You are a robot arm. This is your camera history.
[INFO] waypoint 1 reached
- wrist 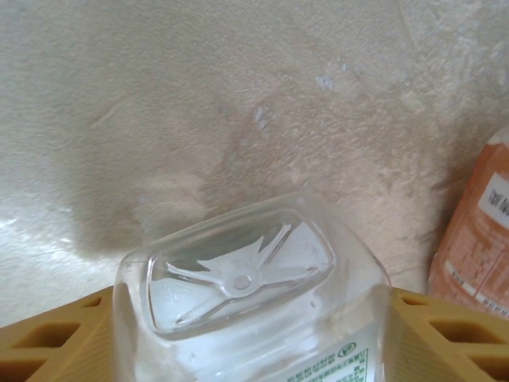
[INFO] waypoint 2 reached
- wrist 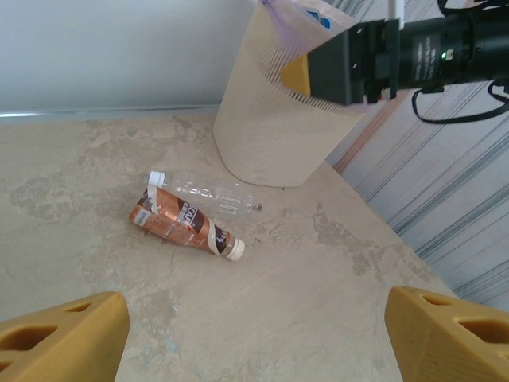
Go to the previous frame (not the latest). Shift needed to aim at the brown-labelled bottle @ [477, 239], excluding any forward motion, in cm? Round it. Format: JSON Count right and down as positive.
{"right_cm": 8, "down_cm": -1}
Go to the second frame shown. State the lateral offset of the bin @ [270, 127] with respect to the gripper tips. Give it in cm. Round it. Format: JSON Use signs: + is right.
{"right_cm": 3}
